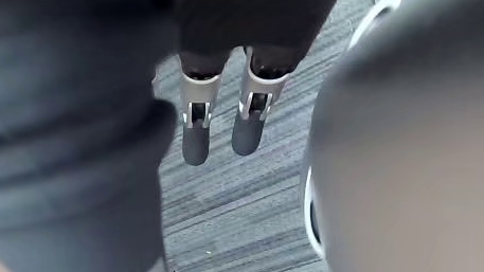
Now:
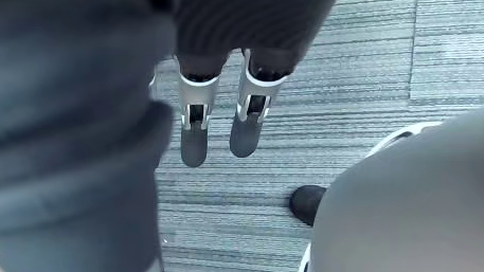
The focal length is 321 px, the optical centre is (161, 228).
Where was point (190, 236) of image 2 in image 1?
[229, 238]
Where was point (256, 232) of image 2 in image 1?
[292, 206]
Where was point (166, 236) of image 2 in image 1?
[207, 247]
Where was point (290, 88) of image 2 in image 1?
hidden
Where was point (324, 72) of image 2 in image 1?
hidden
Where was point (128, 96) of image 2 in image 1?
on the gripper
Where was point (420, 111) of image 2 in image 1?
hidden
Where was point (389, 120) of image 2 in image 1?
hidden
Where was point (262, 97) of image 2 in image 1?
on the gripper
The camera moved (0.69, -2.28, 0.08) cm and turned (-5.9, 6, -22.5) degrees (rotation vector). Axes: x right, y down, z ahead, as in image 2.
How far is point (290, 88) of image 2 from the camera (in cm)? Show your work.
In image 1: hidden, so can't triangulate
Depth by eye ≈ 56.0 cm
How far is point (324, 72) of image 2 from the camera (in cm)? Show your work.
In image 1: hidden, so can't triangulate
Depth by eye ≈ 54.2 cm
